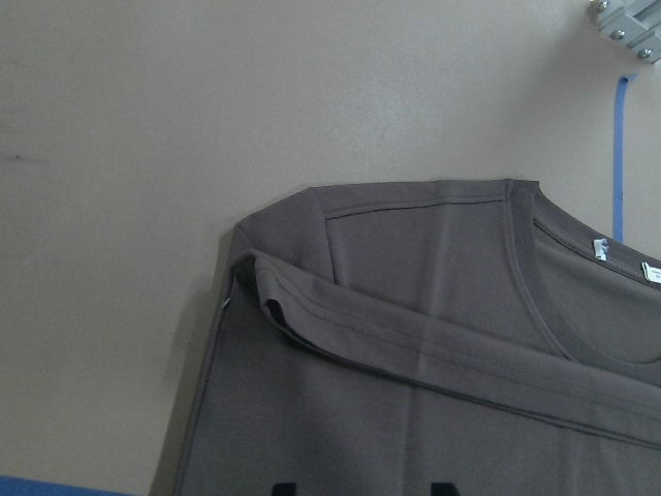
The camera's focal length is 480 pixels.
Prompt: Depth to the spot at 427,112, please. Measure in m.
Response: Its depth is about 0.294 m.

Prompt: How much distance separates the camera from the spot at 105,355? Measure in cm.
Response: 19.5 cm or so.

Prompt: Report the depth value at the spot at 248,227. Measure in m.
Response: That's 0.230 m.

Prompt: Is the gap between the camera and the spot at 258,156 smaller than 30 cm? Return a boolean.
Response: True

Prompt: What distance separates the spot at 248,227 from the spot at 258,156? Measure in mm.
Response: About 39 mm, straight-line.

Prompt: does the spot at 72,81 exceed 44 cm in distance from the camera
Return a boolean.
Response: False

